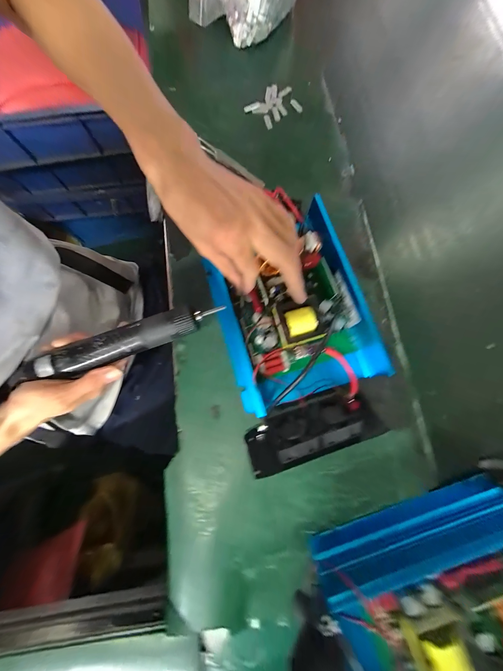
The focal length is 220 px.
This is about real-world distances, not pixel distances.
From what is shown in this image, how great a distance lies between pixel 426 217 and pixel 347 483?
45.03 inches

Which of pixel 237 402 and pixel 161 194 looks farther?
pixel 237 402

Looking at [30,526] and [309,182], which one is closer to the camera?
[309,182]

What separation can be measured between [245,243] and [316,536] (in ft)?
1.000

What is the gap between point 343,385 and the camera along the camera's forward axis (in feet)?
0.819

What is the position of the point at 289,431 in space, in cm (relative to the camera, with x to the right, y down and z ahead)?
(3.7, 9.3, 21.4)

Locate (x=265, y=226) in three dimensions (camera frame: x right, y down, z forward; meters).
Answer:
(0.012, -0.093, 0.189)

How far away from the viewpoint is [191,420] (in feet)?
0.857

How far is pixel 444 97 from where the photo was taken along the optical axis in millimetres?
750

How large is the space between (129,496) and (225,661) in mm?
795

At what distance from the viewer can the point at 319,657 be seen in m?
0.162

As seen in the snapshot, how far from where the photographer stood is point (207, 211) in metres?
0.176

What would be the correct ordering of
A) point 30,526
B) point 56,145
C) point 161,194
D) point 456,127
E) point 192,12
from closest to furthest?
point 161,194
point 192,12
point 56,145
point 30,526
point 456,127

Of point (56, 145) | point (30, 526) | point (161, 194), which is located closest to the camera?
point (161, 194)

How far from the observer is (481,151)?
2.527 feet

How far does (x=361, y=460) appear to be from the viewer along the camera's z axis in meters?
0.249

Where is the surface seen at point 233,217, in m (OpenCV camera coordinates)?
(-0.014, -0.094, 0.175)

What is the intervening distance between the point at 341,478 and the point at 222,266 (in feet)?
0.872

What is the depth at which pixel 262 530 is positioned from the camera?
0.779ft

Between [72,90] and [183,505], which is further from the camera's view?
[72,90]

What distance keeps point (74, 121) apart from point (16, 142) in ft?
0.488

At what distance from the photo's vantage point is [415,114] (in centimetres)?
81.8

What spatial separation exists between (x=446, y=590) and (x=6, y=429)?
44.0 cm
